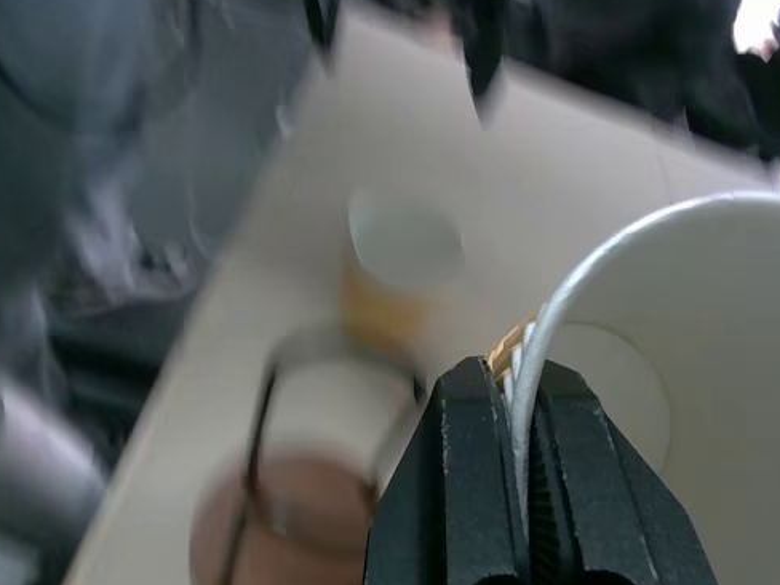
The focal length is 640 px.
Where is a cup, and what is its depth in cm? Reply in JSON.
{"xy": [405, 253], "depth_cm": 37.0}
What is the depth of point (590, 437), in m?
0.069
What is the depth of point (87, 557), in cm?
28.8
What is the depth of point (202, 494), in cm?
32.0
